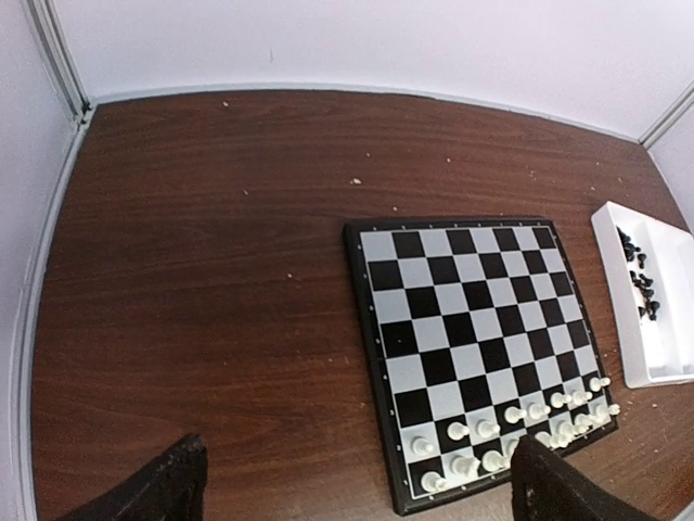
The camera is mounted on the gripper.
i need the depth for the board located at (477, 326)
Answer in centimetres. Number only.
34.8
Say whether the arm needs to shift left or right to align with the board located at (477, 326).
right
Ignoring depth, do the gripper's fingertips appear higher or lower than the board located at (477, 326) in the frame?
lower
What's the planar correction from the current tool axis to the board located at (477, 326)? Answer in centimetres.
11.7 to the right; 10.6 down
